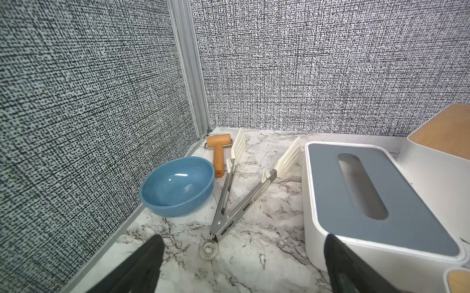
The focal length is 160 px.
the bamboo-lidded tissue box seen at (433, 160) side-to-side offset from the jaws = Right 23.2 cm
the blue bowl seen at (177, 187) side-to-side offset from the jaws = Left 11.3 cm
the blue bowl distance along gripper axis = 17.1 cm
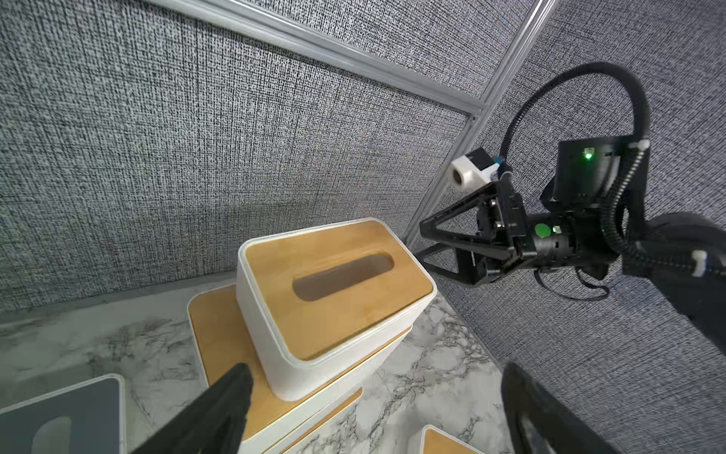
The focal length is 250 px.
the bamboo-lidded tissue box seen at (334, 286) side-to-side offset from the jaws = Left 3.3 cm
the bamboo-lidded tissue box seen at (334, 286) distance along gripper axis = 12.2 cm
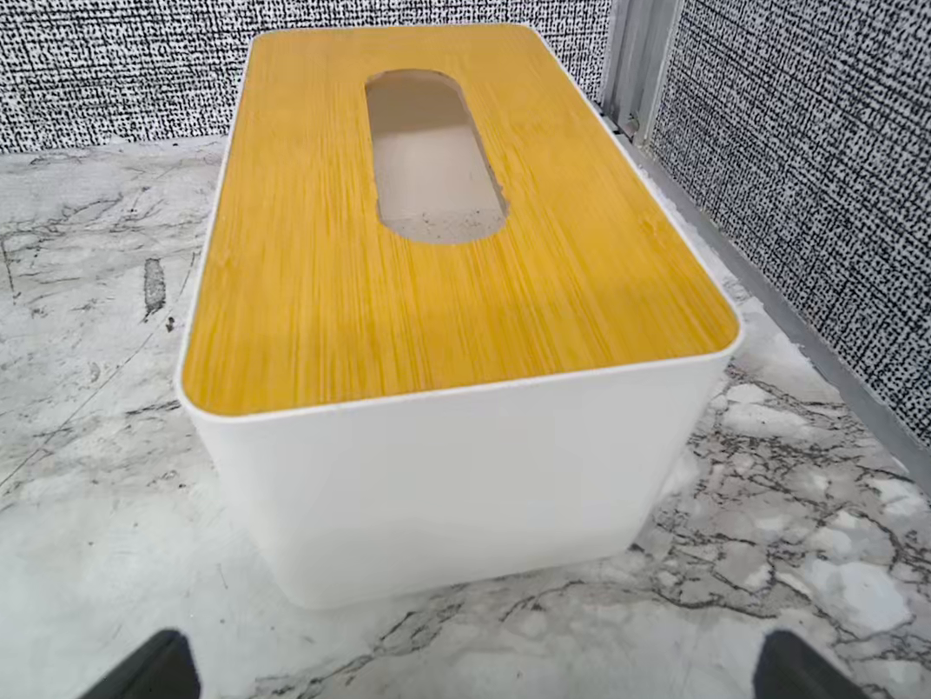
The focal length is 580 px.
the bamboo-lidded tissue box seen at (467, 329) side-to-side offset from the jaws = Left 0.4 cm
the bamboo-lidded tissue box distance along gripper axis = 6.1 cm
